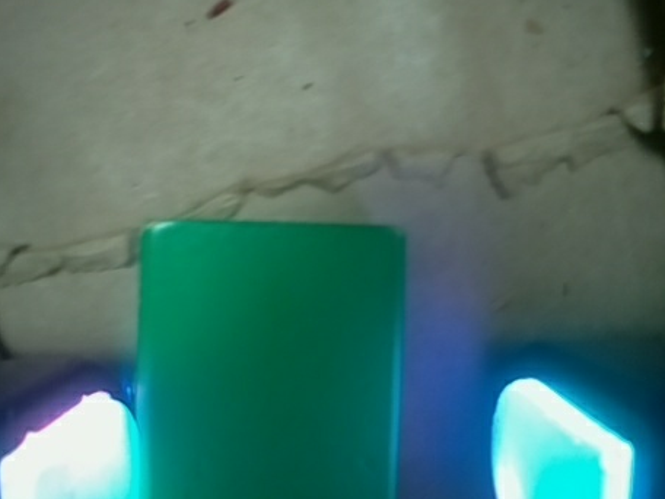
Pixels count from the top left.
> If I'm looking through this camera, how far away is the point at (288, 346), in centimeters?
5.2 cm
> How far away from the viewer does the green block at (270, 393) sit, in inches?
2.0 in
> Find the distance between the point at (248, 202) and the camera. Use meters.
0.064 m
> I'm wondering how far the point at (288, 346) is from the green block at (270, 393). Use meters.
0.005 m
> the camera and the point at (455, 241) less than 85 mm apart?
yes
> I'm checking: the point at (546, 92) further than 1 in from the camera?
yes
